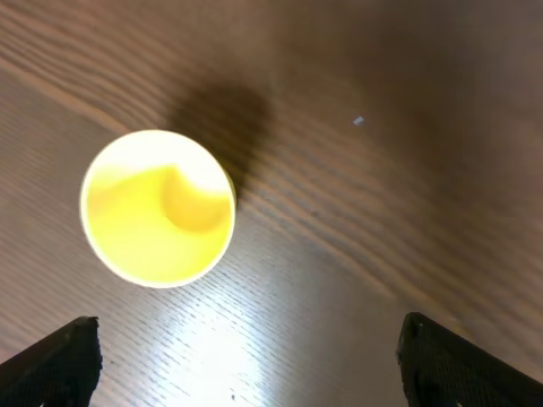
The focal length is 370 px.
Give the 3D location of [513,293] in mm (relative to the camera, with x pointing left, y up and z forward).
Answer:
(-162, -61, 259)

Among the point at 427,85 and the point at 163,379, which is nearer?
the point at 427,85

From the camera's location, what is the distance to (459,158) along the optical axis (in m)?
0.254

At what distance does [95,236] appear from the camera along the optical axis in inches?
7.06

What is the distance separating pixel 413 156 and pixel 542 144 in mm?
81

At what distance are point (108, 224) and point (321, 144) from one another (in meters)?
0.148

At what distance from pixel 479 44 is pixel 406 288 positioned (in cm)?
16.8

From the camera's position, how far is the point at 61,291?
269mm

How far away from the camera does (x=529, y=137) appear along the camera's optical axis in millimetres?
252

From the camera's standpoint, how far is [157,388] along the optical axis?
272 mm

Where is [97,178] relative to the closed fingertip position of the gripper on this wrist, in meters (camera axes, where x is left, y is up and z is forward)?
(0.080, 0.047, 0.087)

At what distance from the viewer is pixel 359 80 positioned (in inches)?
9.95

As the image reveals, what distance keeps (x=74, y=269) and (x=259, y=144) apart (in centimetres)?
17.0

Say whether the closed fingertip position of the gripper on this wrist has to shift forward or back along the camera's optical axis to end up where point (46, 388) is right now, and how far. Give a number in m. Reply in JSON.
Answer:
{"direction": "back", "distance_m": 0.026}

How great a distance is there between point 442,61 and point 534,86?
2.34 inches

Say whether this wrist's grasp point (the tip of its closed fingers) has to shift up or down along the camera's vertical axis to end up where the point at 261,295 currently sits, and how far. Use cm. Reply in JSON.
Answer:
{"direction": "down", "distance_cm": 3.2}

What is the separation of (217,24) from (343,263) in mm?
189

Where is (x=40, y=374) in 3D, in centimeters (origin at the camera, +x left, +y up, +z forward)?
(4.4, -3.3, 6.6)

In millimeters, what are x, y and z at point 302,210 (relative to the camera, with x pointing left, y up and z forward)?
(-21, -5, 260)

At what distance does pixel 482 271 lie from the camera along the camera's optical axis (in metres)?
0.259

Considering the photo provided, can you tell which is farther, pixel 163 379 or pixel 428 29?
pixel 163 379

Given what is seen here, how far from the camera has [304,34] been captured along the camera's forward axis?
0.827ft

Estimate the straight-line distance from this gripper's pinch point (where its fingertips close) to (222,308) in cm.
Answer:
17.9

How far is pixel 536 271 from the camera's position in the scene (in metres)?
0.257
